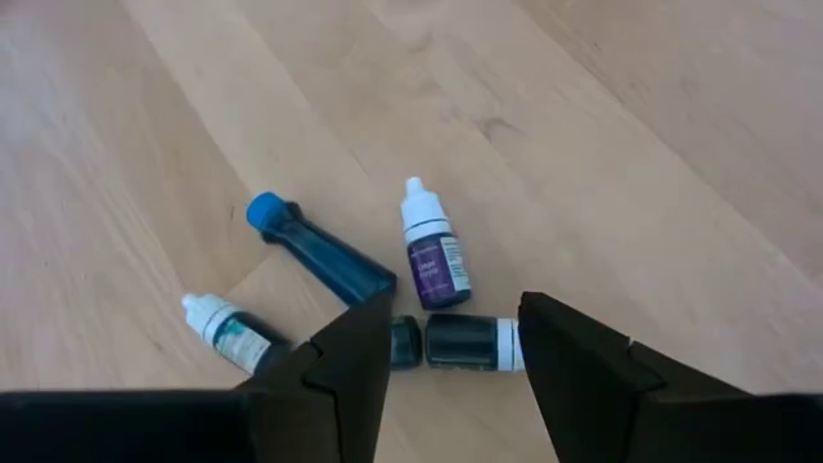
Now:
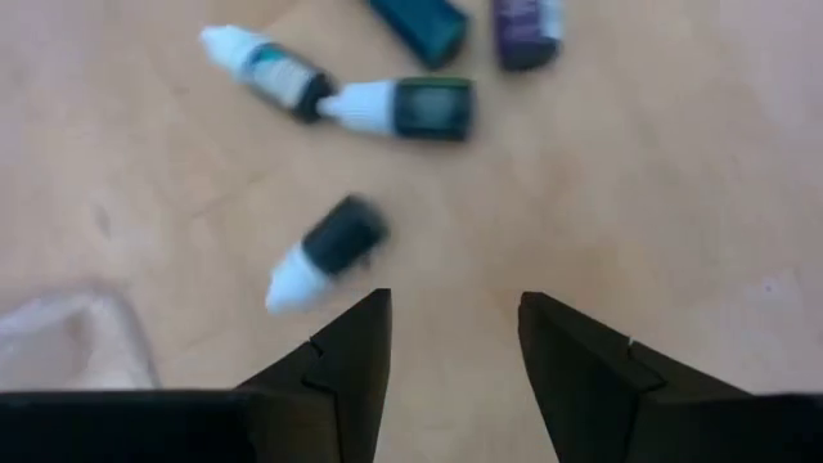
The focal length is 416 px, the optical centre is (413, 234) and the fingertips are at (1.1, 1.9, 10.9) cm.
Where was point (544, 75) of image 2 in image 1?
[464, 308]
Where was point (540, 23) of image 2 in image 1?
[451, 279]
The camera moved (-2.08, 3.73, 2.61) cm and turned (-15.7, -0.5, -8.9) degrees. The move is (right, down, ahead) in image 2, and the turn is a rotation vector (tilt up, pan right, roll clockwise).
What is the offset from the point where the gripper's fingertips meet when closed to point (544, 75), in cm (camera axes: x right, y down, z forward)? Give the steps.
Same point in image 1: (464, 308)
Lens distortion: small
With the camera's turn undone = (464, 308) rotated by (15.7, 0.5, 8.9) degrees = (464, 201)
Shift in y = 201 - 75 = 126 px
Pixels from centre = 201 - 234 = -33 px
Depth = (focal length × move down - pixels from centre × move ahead) / shift = (416 × 3.73 - (-33) × 2.61) / 126 = (1551.68 - (-86.13)) / 126 = 1637.81 / 126 = 13.0 cm
Right of the camera = (x - centre x) × depth / focal length = (544 - 413) × 13.0 / 416 = 4.1 cm
Down from the camera = (y - centre y) × depth / focal length = (75 - 234) × 13.0 / 416 = -5.0 cm
From the fingertips = (right, down, depth) - fingertips = (4.1, -5.0, 13.0) - (1.1, 1.9, 10.9) = (3.0, -6.9, 2.1) cm
Between the fingers? no
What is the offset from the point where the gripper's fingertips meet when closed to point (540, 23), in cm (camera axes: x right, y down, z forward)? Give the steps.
Same point in image 1: (451, 279)
Lens distortion: small
With the camera's turn undone = (451, 279) rotated by (15.7, 0.5, 8.9) degrees = (456, 170)
Shift in y = 170 - 23 = 147 px
Pixels from centre = 170 - 234 = -64 px
Depth = (focal length × move down - pixels from centre × move ahead) / shift = (416 × 3.73 - (-64) × 2.61) / 147 = (1551.68 - (-167.04)) / 147 = 1718.72 / 147 = 11.7 cm
Right of the camera = (x - centre x) × depth / focal length = (540 - 413) × 11.7 / 416 = 3.6 cm
Down from the camera = (y - centre y) × depth / focal length = (23 - 234) × 11.7 / 416 = -5.9 cm
From the fingertips = (right, down, depth) - fingertips = (3.6, -5.9, 11.7) - (1.1, 1.9, 10.9) = (2.5, -7.8, 0.8) cm
Between the fingers? no
